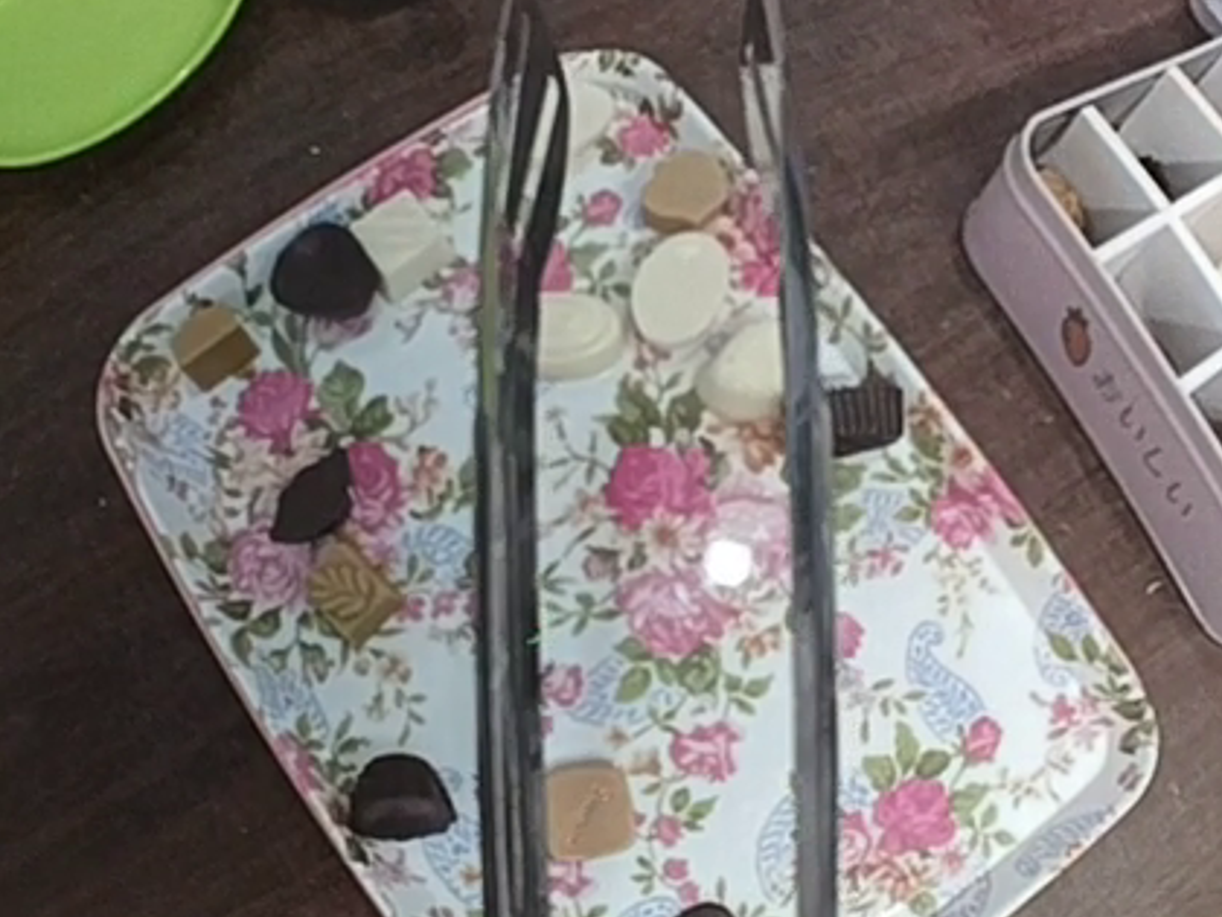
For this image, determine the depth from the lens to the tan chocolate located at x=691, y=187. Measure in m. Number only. 0.291
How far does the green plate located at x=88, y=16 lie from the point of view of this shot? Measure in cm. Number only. 32.2
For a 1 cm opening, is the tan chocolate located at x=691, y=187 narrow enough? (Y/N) N.
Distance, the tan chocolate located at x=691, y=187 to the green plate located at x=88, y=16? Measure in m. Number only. 0.267
